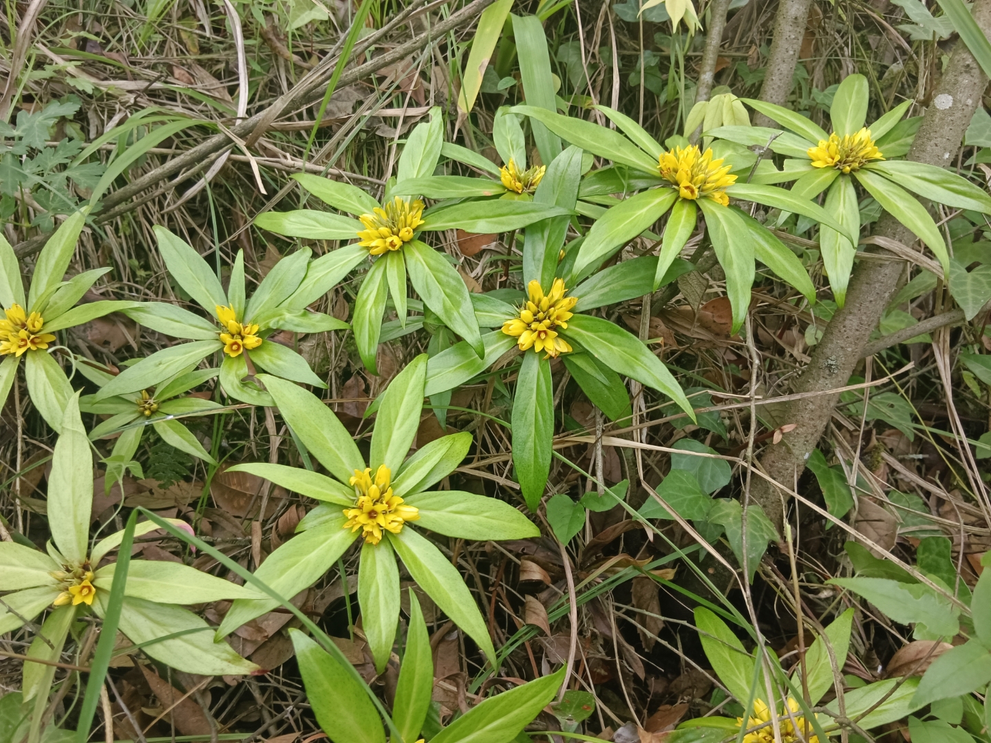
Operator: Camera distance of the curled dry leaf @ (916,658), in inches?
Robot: 20.6
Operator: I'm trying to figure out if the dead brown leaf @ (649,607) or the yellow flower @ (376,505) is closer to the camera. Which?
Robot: yellow flower
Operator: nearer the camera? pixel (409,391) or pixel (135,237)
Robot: pixel (409,391)
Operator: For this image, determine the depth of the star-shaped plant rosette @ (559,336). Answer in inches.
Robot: 20.0
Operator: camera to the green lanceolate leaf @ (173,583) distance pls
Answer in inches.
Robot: 17.9
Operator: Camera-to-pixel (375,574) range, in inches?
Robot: 18.1
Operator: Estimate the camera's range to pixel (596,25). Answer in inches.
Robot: 32.3
